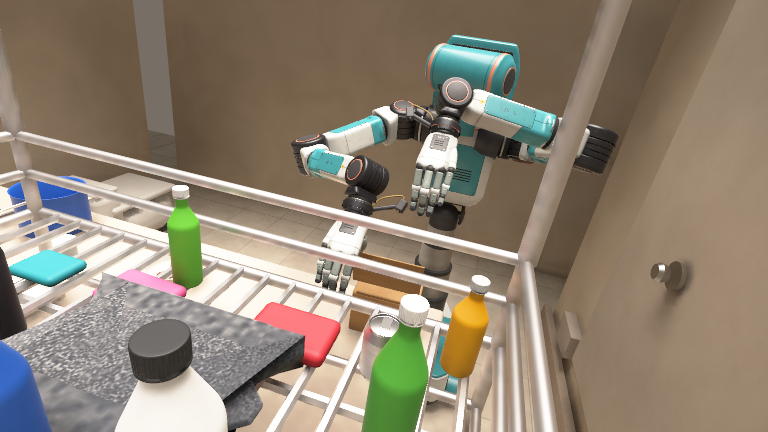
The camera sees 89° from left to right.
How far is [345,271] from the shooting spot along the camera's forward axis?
2.491 feet

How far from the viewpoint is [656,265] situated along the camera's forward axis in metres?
1.00

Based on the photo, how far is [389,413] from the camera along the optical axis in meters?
0.40

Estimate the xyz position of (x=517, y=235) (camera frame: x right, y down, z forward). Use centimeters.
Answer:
(93.3, 13.6, 276.1)

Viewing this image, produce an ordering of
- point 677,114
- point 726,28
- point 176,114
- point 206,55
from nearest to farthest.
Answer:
point 726,28
point 677,114
point 206,55
point 176,114

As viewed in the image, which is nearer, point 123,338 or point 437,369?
point 123,338

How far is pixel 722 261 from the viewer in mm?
858

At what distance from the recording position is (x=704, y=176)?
99.9 centimetres

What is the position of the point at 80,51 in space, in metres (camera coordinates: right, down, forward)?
(-1.768, -0.958, 2.302)

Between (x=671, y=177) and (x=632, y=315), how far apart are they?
42.5 cm

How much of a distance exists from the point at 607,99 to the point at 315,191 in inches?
80.26

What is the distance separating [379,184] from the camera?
32.19 inches

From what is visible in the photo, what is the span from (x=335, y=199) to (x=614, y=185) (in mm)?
1879

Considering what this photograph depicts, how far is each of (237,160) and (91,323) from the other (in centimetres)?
280.1

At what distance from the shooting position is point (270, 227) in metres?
2.87

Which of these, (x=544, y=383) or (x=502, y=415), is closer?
(x=544, y=383)

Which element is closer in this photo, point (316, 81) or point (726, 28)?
point (726, 28)

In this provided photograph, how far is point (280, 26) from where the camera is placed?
2637 millimetres

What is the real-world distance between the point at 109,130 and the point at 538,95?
2.75m

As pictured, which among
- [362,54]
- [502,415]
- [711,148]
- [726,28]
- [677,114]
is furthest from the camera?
[362,54]

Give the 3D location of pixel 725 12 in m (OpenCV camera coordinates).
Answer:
(1.072, -0.639, 1.240)

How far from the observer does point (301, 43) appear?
2644 millimetres

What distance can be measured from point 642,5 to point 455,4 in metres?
0.98
